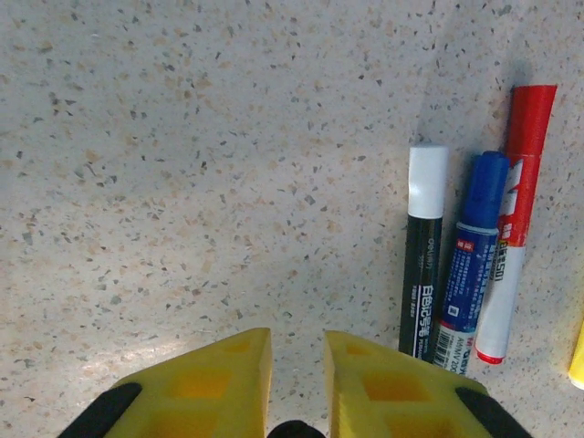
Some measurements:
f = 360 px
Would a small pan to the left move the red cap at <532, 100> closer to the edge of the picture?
Yes

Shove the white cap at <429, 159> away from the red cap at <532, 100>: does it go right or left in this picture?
Left

